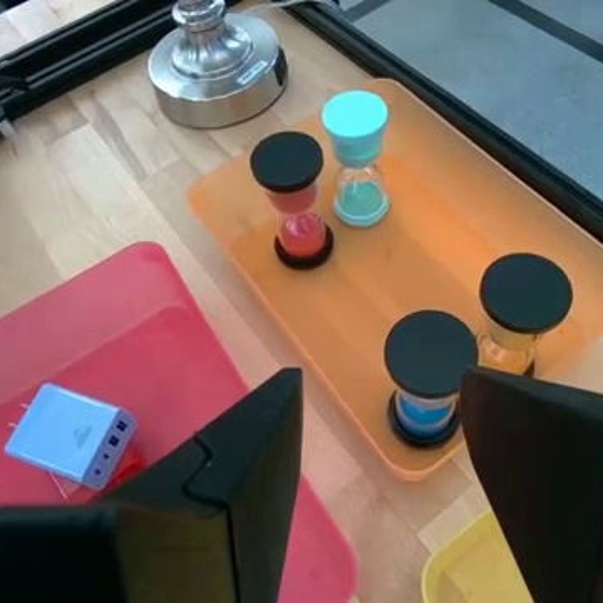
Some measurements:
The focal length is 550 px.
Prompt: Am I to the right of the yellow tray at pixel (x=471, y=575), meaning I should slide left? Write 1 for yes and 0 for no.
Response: 0

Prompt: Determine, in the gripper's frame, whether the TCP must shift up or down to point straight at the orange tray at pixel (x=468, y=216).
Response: Down

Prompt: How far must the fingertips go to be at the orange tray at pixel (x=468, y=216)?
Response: 34.8 centimetres

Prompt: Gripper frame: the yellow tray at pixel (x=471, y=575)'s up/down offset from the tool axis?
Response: Down by 19.9 centimetres

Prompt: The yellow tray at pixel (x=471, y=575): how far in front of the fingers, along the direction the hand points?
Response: 13.8 centimetres

